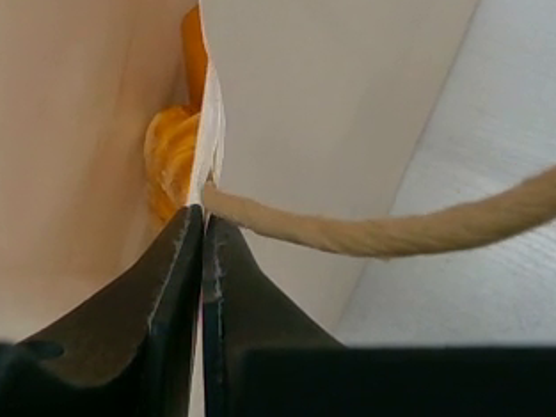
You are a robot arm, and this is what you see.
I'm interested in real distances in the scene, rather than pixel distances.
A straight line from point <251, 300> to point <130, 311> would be 1.7 centimeters long.
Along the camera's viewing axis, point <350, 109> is 32.1 centimeters out.
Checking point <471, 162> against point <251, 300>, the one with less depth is point <251, 300>.
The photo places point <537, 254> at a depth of 38.7 centimeters.
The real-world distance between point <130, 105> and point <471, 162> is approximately 19.4 centimeters.
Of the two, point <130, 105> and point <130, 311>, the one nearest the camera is point <130, 311>.
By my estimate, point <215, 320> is 9.1 centimeters from the camera.
